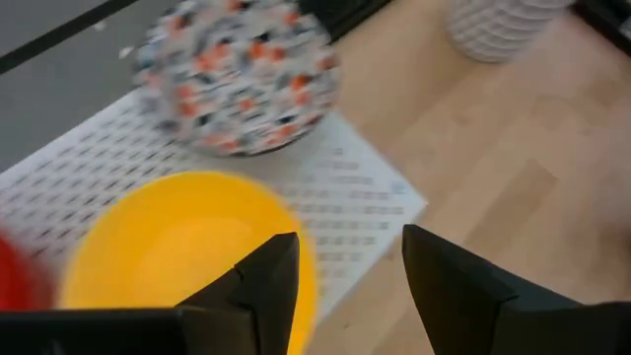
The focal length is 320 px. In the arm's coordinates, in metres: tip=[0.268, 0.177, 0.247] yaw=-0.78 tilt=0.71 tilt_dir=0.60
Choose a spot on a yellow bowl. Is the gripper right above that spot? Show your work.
Yellow bowl: at (175, 233)
Where the gripper would land: (319, 257)
Error right in the image ≈ -0.080 m
Error up in the image ≈ 0.015 m
Image right, in the arm's axes = (cos(yaw), sin(yaw)) = (cos(-0.78), sin(-0.78)) = (0.711, -0.703)
Image up, in the arm's axes = (-sin(yaw), cos(yaw)) = (0.703, 0.711)
Move = error right * image right + error up * image up = -0.080 * (0.711, -0.703) + 0.015 * (0.703, 0.711) = (-0.046, 0.067) m
Goal = tip + move = (0.268, 0.177) + (-0.046, 0.067) = (0.222, 0.244) m
Length of the move = sqrt((-0.046)^2 + 0.067^2) = 0.081 m
Lined up (within 0.02 m)? 0.081 >= 0.02, so no
